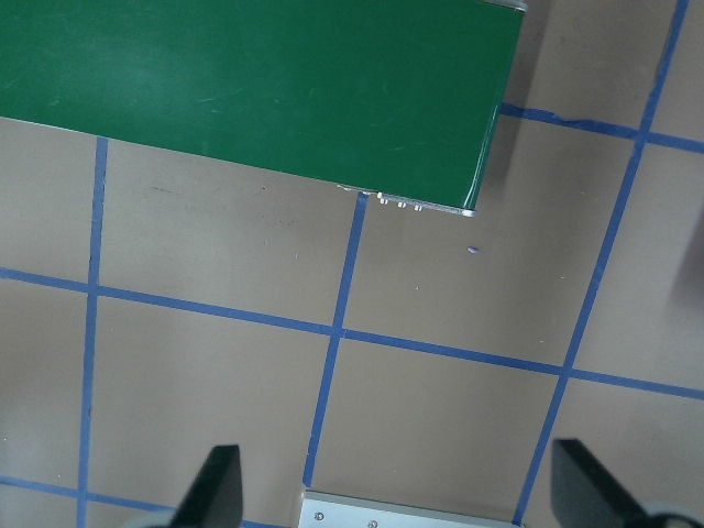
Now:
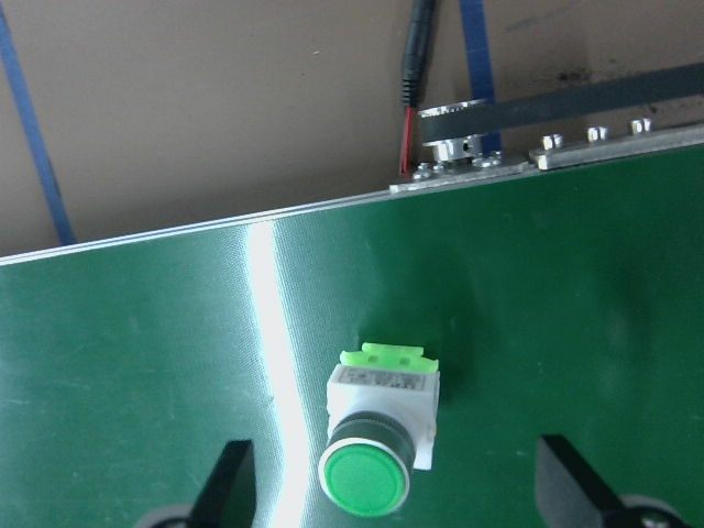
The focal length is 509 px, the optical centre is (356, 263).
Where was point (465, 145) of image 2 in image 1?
out of view
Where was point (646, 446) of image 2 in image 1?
[423, 146]
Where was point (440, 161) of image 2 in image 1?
out of view
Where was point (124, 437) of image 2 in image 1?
[142, 63]
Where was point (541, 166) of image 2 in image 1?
out of view
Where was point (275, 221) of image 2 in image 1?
out of view
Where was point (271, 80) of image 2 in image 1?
out of view
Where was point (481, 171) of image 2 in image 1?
out of view
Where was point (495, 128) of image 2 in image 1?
out of view
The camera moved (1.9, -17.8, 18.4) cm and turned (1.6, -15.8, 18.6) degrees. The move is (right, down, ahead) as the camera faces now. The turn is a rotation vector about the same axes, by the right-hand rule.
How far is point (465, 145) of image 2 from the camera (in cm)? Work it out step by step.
Match in image 1: out of view, so can't triangulate
Depth: about 20.5 cm
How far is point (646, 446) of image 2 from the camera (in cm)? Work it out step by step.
Match in image 1: (423, 146)
Lens distortion: small
Corrected for the turn = (423, 146) rotated by (-1.6, 15.8, -18.6) degrees = (529, 114)
Disparity in y = 114 - 446 = -332 px
Pixels from centre = 114 - 263 = -149 px
Depth = (focal length * move down - pixels from centre * move ahead) / disparity = (509 * (-17.8) - (-149) * 18.4) / (-332) = (-9060.2 - (-2741.6)) / (-332) = -6318.6 / (-332) = 19.0 cm
